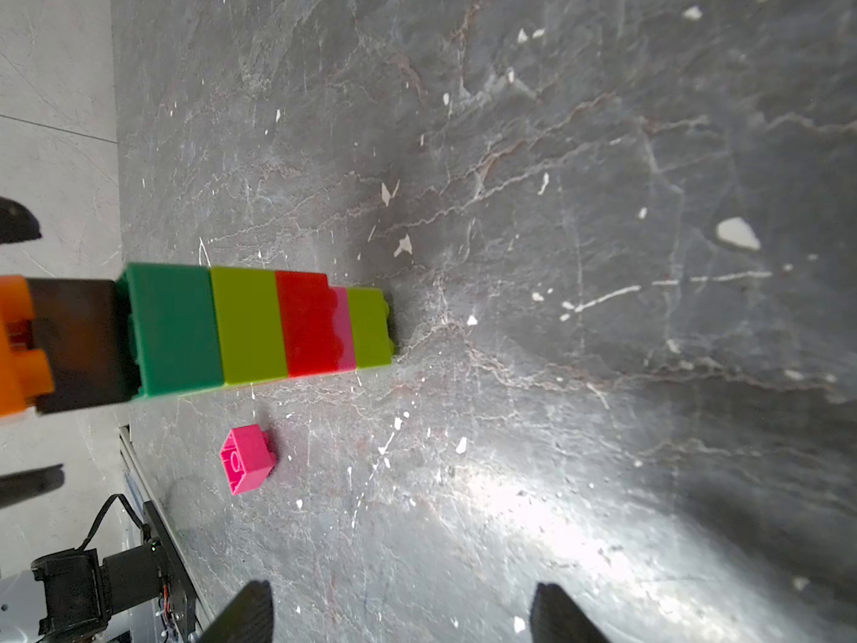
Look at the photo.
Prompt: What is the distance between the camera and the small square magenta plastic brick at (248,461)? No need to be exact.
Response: 10in

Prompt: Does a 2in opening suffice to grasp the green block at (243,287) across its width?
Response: yes

